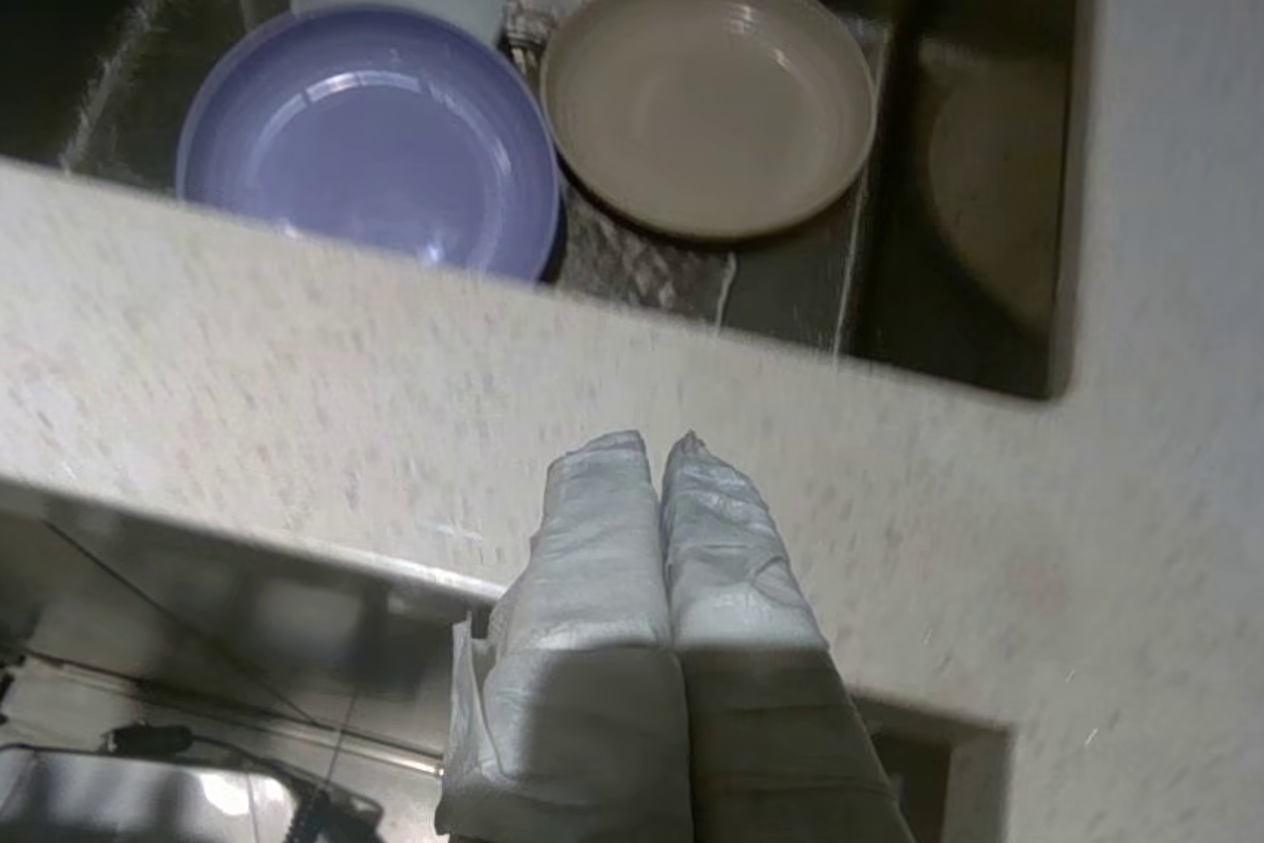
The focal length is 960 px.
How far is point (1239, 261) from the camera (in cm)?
31.0
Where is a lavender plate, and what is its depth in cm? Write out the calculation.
Position in the image: (370, 135)
Endpoints: (200, 89), (556, 168)
Apparent size = √((556 − 200)² + (168 − 89)²) = 365 px
Actual size ≈ 18.6 cm
Distance from the camera = focal length × actual size ÷ apparent size = 960 × 18.6 ÷ 365 = 48.9 cm
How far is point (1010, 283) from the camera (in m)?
0.35
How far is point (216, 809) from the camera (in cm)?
80.4
